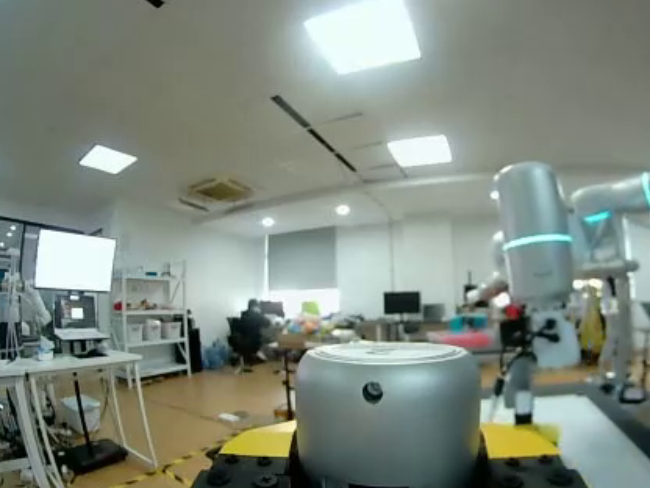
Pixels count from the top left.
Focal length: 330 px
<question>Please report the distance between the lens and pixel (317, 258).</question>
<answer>about 5.54 m</answer>
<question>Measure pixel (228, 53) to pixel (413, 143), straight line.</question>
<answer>about 2.04 m</answer>
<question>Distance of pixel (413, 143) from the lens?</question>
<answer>about 3.21 m</answer>
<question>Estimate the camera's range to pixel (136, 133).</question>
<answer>about 2.75 m</answer>
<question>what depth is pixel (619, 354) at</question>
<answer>about 1.51 m</answer>
